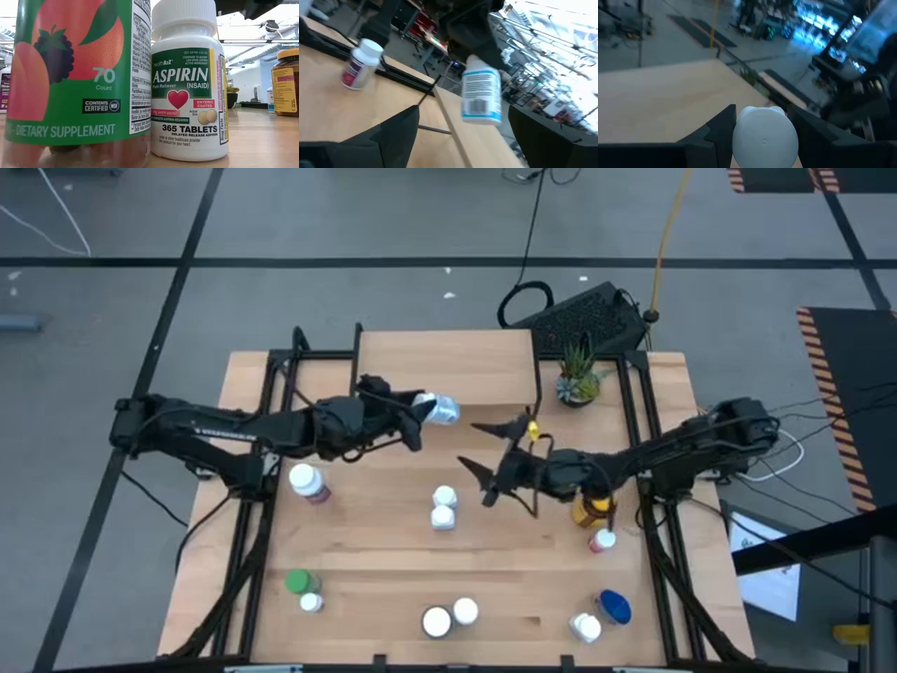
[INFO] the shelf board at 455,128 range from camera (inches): 11.3
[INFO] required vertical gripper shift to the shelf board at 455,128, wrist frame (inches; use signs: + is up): -4.8
